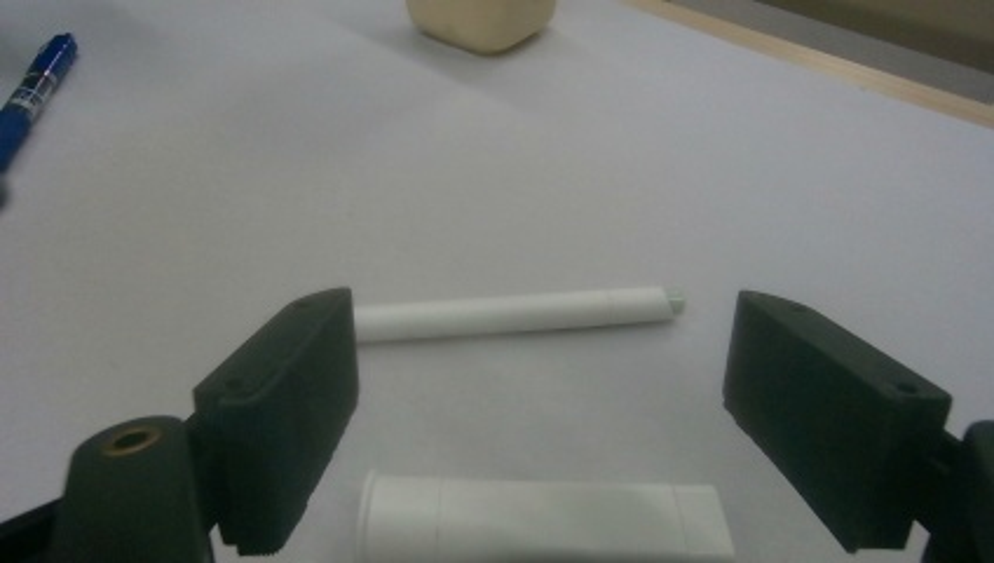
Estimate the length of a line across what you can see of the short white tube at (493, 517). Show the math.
True span ≈ 8.7 cm
Edges: (359, 517), (723, 517)
Span in pixels = 723 − 359 = 364 px
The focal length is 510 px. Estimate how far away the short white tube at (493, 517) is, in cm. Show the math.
Distance from the camera = focal length × true span ÷ span in pixels = 510 × 8.7 ÷ 364 = 12.2 cm
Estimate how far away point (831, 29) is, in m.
1.39
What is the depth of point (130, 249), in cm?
20.1
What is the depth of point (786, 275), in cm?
21.2
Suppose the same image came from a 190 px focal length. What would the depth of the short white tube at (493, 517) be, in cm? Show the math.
Distance from the camera = focal length × true span ÷ span in pixels = 190 × 8.7 ÷ 364 = 4.5 cm
